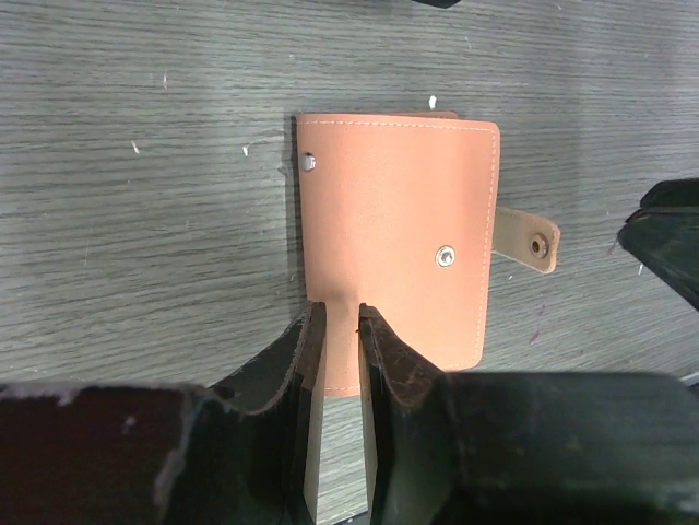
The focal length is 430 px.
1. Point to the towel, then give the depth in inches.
I'd need a view that shows the towel, and this one doesn't.
2. Can the camera see the card holder right now? (Y/N)
Y
3. What's the distance to the surface at 346,177 from the camera position?
5.8 inches
